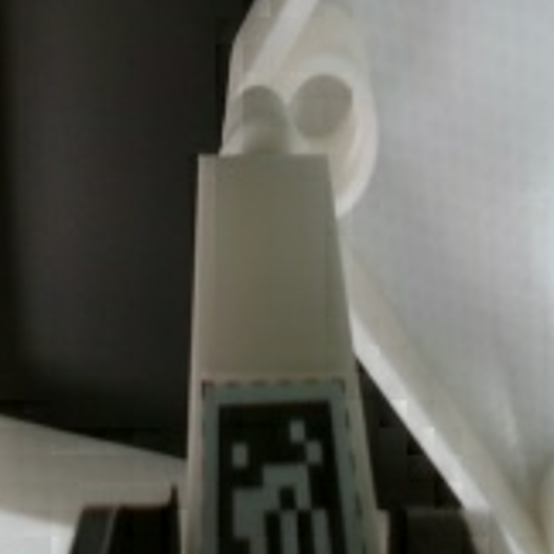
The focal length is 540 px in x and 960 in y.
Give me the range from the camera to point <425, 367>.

roughly 22.8 cm

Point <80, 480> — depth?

roughly 23.6 cm

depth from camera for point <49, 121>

roughly 19.6 cm

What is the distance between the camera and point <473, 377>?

roughly 22.9 cm

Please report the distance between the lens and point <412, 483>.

roughly 25.5 cm

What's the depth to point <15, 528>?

roughly 22.5 cm

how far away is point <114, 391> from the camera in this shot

roughly 24.0 cm

